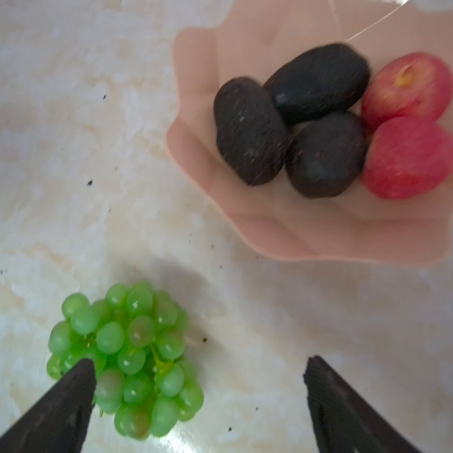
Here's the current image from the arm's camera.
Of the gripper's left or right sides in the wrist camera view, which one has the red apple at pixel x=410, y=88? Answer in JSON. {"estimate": "right"}
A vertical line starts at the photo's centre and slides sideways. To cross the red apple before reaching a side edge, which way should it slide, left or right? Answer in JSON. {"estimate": "right"}
